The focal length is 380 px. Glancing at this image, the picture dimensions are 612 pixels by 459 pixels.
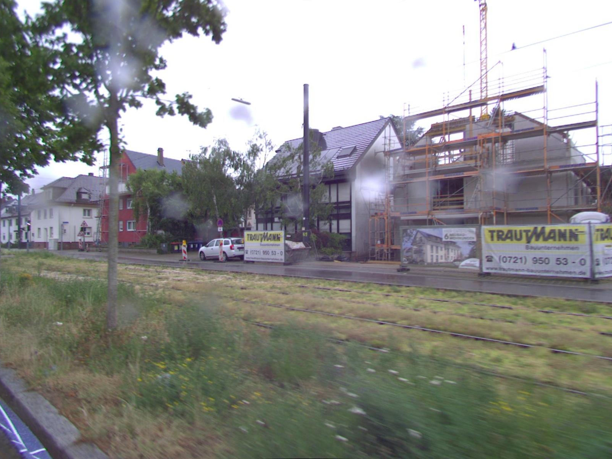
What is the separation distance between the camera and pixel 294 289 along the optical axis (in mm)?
11538

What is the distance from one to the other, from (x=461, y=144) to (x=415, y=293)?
15.5 m

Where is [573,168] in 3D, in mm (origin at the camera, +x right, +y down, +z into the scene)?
(13623, -3012, 19281)

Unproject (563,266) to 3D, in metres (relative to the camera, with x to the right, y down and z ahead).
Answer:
(8.73, 1.21, 12.88)

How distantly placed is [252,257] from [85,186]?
168 feet

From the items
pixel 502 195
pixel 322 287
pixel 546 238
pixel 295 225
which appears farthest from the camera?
pixel 295 225

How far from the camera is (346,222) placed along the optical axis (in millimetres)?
29259

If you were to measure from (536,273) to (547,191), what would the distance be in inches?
376

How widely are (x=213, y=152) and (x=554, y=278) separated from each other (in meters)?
23.1

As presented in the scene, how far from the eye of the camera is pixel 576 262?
1266 cm

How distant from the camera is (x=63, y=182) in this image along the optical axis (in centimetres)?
6018

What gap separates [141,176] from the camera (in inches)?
1653

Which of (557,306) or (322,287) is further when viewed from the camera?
(322,287)

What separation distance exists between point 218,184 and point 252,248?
29.2 feet

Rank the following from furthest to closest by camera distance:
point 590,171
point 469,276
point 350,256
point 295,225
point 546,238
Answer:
point 295,225 > point 350,256 > point 590,171 > point 469,276 > point 546,238

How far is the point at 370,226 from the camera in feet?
99.2

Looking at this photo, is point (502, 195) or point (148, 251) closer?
point (502, 195)

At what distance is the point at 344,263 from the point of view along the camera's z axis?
73.1 feet

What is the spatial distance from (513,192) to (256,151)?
1897 cm

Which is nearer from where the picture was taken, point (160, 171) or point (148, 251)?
point (148, 251)

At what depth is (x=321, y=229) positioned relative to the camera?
3079 centimetres

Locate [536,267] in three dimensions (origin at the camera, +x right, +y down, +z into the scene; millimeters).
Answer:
(8182, 1317, 13453)

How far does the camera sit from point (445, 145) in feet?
74.4
